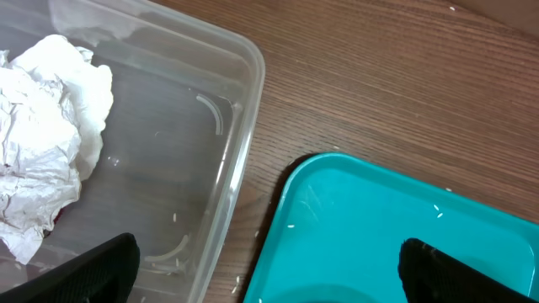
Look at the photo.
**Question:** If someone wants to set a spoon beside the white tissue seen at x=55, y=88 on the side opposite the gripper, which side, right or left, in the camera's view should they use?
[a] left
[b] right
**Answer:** a

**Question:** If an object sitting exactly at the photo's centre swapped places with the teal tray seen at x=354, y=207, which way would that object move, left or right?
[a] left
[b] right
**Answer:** b

